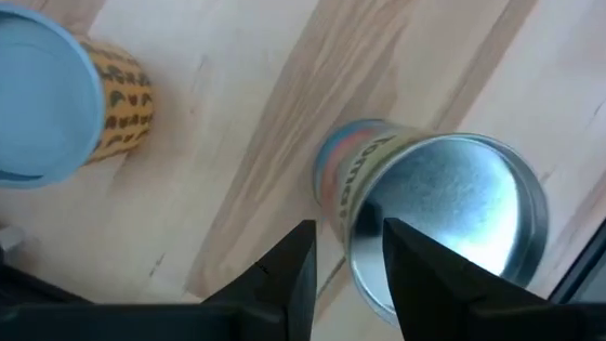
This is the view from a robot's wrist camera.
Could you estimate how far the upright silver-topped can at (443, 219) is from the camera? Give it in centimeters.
Looking through the camera, the upright silver-topped can at (443, 219) is about 11.6 centimeters away.
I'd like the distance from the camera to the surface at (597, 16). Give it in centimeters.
The surface at (597, 16) lies at roughly 19.7 centimeters from the camera.
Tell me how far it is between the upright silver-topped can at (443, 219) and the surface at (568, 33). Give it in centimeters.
The direct distance between the upright silver-topped can at (443, 219) and the surface at (568, 33) works out to 16.7 centimeters.
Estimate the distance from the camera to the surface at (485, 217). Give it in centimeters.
The scene depth at the surface at (485, 217) is 11.7 centimeters.
